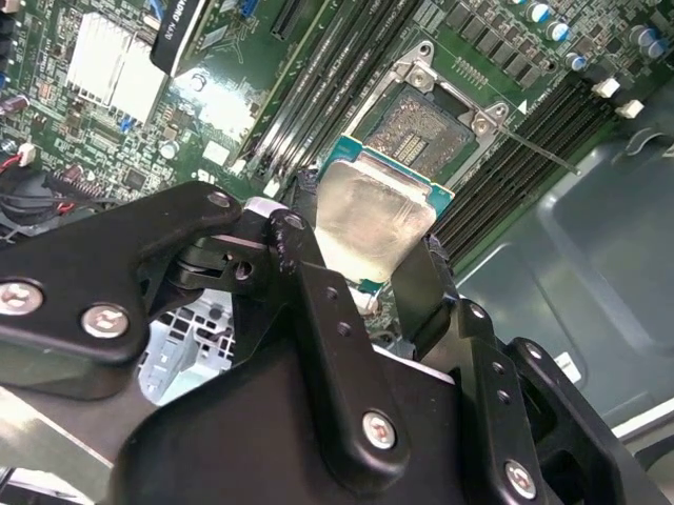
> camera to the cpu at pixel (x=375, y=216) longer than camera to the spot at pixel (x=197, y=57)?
no
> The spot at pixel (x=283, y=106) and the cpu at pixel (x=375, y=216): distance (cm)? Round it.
12 centimetres
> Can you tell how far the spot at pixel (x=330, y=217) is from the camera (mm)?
145 millimetres
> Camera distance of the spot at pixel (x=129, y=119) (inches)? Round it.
9 inches
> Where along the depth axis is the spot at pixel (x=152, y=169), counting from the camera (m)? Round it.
0.26 metres
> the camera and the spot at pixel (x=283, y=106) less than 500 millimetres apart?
yes
